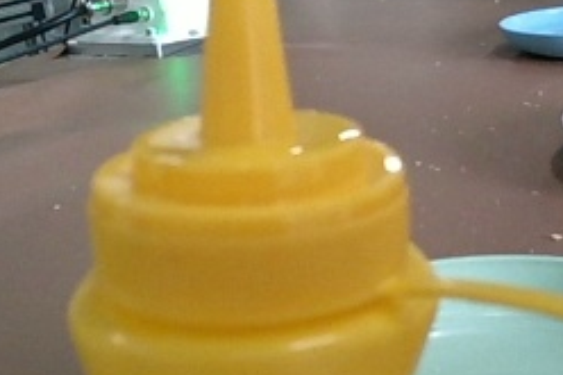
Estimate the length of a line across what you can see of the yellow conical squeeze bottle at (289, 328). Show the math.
Real span ≈ 3.5 cm
Endpoints: (94, 269), (414, 367)
Apparent span = √((414 − 94)² + (367 − 269)²) = 335 px
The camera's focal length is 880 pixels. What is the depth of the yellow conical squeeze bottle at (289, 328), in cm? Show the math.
Depth = focal length × real span / apparent span = 880 × 3.5 / 335 = 9.2 cm
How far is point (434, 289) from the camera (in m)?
0.096
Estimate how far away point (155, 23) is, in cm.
105.2
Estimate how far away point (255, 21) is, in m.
0.092
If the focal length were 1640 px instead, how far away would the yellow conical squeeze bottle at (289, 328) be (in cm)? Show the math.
Depth = focal length × real span / apparent span = 1640 × 3.5 / 335 = 17.1 cm
